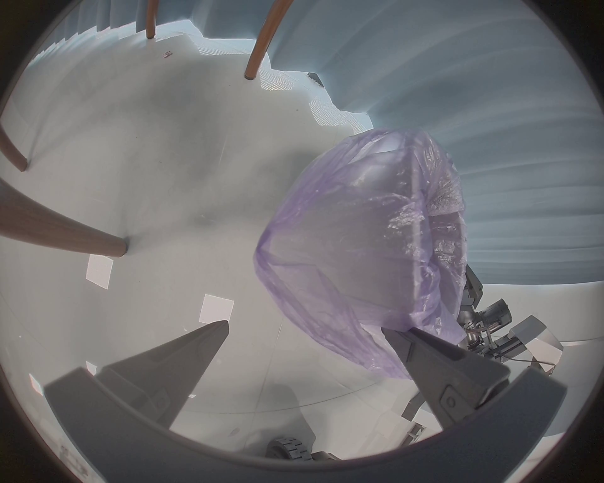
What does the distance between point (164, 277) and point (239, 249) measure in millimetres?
130

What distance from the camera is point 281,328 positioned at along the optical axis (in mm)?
297

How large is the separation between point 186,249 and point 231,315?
133 millimetres

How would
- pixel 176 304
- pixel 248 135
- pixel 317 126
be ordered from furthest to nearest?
pixel 317 126 → pixel 248 135 → pixel 176 304

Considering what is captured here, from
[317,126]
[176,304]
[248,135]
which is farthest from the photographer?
[317,126]

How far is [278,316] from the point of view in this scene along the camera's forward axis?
11.67 inches

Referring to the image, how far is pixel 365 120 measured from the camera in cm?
42.3

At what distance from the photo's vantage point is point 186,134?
21.5 cm

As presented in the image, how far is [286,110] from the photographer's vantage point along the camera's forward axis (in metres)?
0.315

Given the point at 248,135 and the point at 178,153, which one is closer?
the point at 178,153

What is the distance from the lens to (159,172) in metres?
0.198

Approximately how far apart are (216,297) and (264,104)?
40.2 centimetres

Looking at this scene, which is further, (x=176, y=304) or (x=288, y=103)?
(x=288, y=103)

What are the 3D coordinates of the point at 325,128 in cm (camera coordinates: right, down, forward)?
(6.2, -30.0, 37.2)

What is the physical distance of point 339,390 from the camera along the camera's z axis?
39.0 centimetres

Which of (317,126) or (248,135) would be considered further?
(317,126)

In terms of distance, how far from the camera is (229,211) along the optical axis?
0.257 metres

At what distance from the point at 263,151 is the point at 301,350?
1.390 ft

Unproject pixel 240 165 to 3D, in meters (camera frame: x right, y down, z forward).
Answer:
(-0.110, -0.138, 0.267)

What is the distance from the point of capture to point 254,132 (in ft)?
0.915

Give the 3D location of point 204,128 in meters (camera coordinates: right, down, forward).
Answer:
(-0.177, -0.208, 0.231)

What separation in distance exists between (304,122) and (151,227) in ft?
1.267
